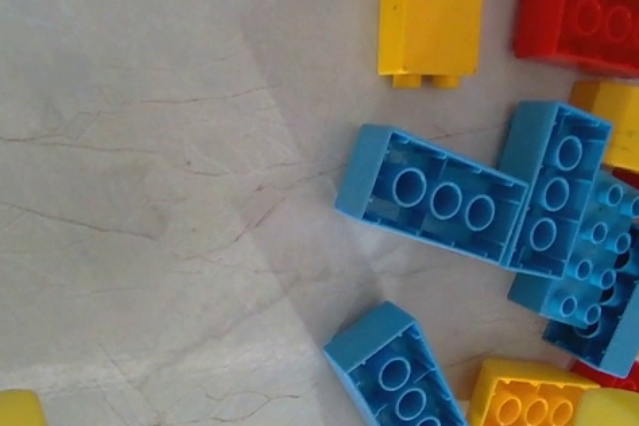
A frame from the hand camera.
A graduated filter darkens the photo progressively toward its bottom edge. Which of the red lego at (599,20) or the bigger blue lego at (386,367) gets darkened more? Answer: the bigger blue lego
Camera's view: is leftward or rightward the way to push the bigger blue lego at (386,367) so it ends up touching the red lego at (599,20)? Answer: rightward
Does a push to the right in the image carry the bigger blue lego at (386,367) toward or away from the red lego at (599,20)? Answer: toward
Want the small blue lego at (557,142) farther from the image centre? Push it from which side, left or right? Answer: left
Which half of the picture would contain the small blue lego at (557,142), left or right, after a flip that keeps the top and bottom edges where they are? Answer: left
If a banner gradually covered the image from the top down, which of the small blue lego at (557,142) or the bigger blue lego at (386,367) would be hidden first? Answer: the small blue lego
